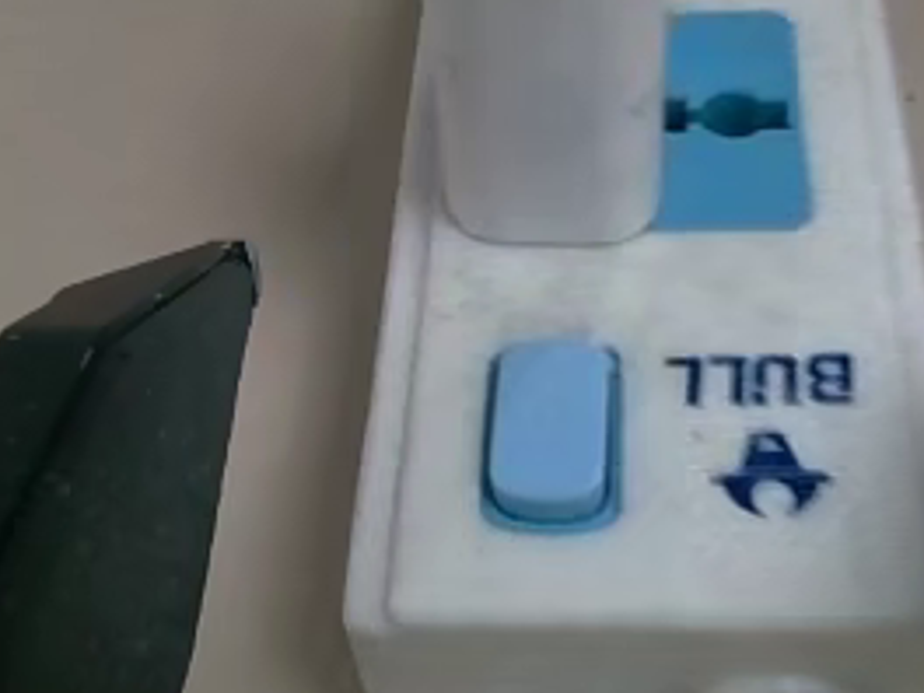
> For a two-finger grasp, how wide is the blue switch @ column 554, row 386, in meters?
0.012 meters or so.
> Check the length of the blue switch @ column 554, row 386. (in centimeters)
Probably 1.8 centimeters.
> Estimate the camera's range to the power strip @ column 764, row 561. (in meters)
Maybe 0.123 meters.
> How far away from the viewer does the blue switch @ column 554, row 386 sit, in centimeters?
About 13.1 centimeters.
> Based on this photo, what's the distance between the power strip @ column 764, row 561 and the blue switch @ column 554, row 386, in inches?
~1.0 inches
